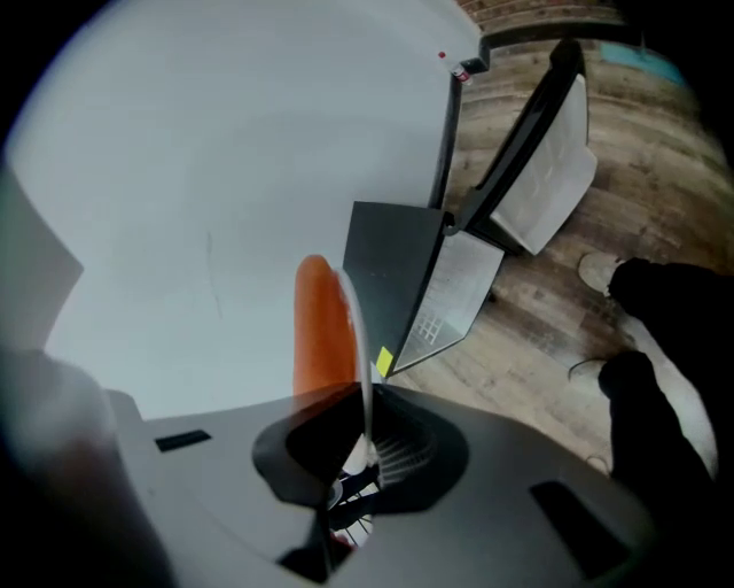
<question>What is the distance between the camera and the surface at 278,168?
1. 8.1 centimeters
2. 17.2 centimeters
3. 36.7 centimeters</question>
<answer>3. 36.7 centimeters</answer>
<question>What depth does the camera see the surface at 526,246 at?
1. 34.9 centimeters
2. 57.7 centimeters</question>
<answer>1. 34.9 centimeters</answer>
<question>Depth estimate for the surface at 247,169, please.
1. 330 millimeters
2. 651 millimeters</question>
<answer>1. 330 millimeters</answer>
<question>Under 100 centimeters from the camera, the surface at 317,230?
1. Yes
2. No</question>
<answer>1. Yes</answer>
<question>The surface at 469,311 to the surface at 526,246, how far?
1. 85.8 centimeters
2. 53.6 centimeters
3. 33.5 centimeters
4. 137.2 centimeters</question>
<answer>3. 33.5 centimeters</answer>
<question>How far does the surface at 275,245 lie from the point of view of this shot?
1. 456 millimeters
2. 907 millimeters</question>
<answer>1. 456 millimeters</answer>
